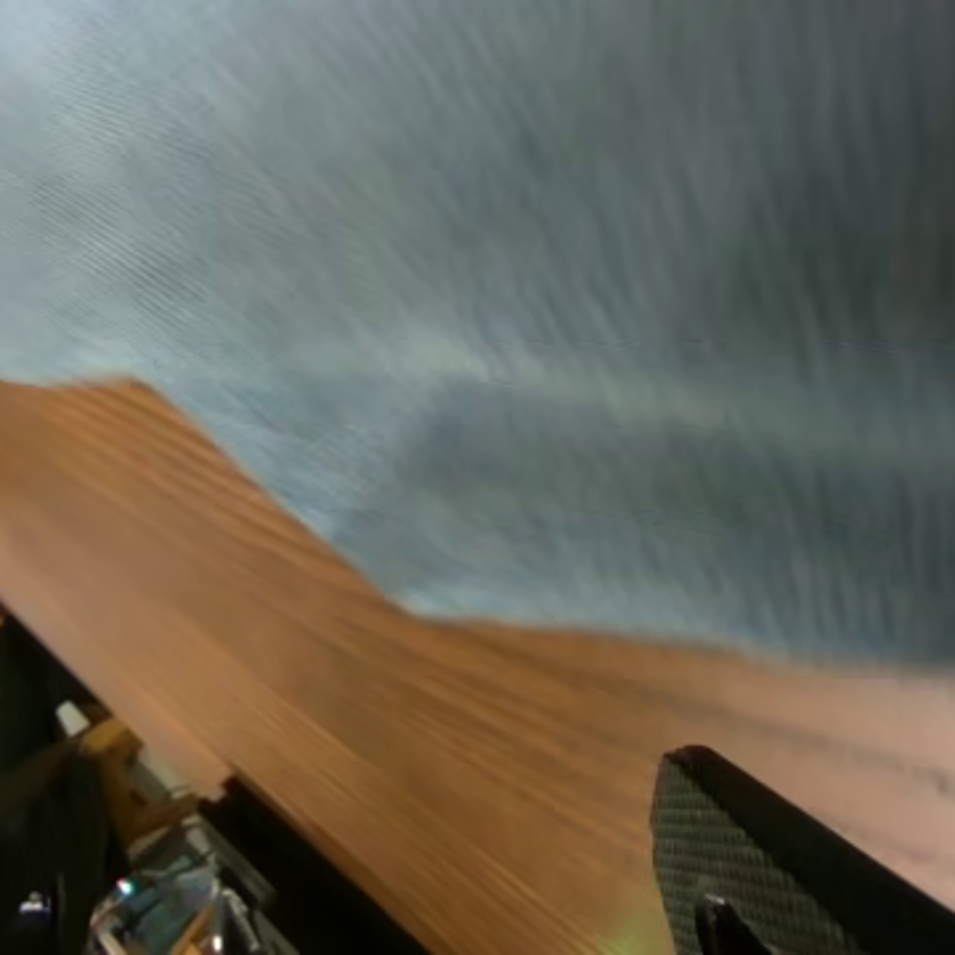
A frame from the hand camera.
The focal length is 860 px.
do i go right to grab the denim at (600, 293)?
yes
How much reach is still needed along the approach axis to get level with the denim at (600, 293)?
3.8 centimetres
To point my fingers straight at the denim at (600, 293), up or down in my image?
up
